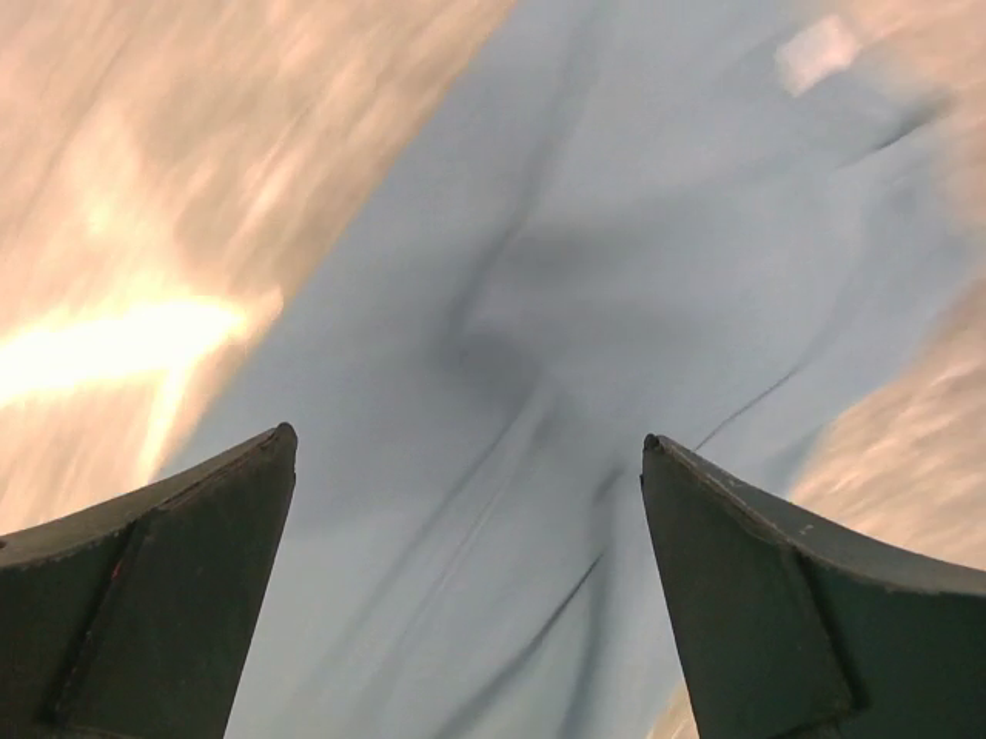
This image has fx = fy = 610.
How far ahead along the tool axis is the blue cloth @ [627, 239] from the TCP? 6.2 inches
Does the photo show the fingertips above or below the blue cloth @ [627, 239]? below
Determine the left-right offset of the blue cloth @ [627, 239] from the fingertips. right 2.8 inches
